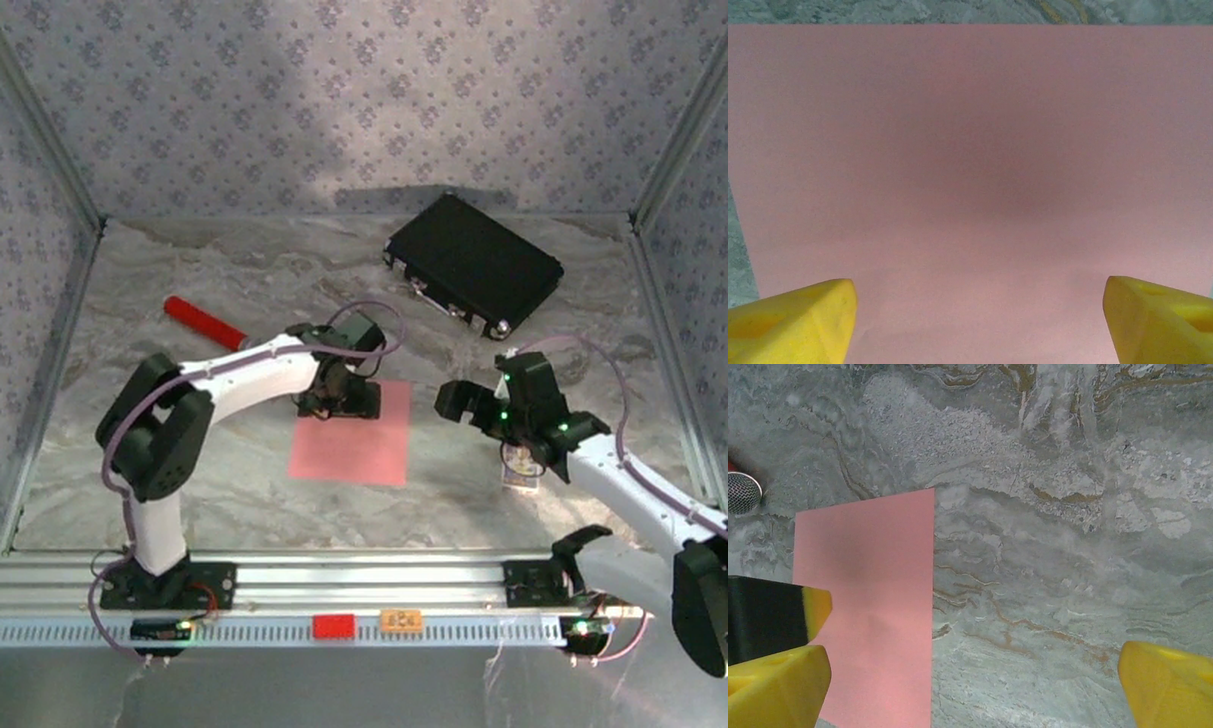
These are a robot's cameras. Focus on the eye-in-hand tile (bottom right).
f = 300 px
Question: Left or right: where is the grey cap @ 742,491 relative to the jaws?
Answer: Left

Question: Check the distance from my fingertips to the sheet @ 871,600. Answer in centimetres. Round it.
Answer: 17 cm

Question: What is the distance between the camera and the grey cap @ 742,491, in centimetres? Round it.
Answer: 34 cm

